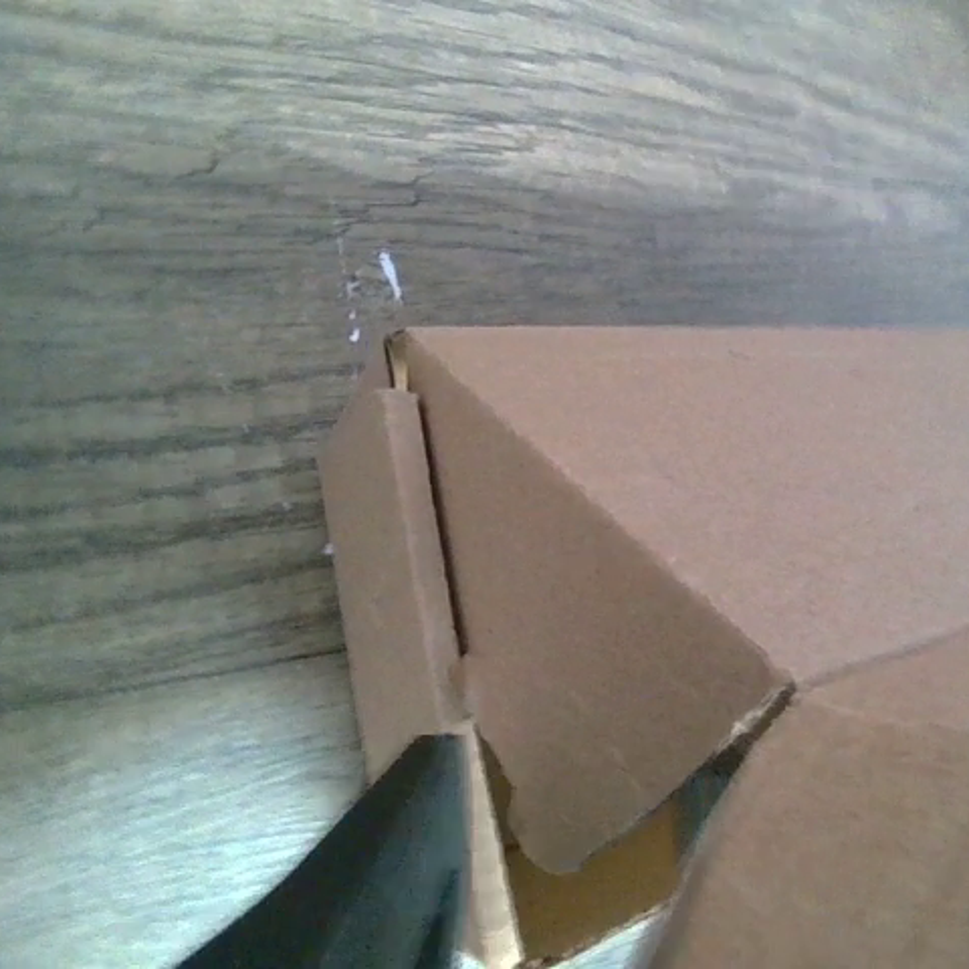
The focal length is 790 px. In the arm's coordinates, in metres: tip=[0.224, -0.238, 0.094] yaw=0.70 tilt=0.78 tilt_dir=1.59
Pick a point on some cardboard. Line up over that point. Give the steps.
Cardboard: at (673, 533)
Spot straight below the gripper: (572, 779)
Error right in the image ≈ 0.005 m
Error up in the image ≈ 0.029 m
Image right, in the arm's axes = (cos(yaw), sin(yaw)) = (cos(0.70), sin(0.70)) = (0.765, 0.644)
Image up, in the arm's axes = (-sin(yaw), cos(yaw)) = (-0.644, 0.765)
Move = error right × image right + error up × image up = 0.005 × (0.765, 0.644) + 0.029 × (-0.644, 0.765) = (-0.015, 0.025) m
Target = tip + move = (0.224, -0.238) + (-0.015, 0.025) = (0.209, -0.213) m
Length of the move = √((-0.015)² + 0.025²) = 0.029 m
Already lined up (within 0.02 m)? 0.029 ≥ 0.02, so no
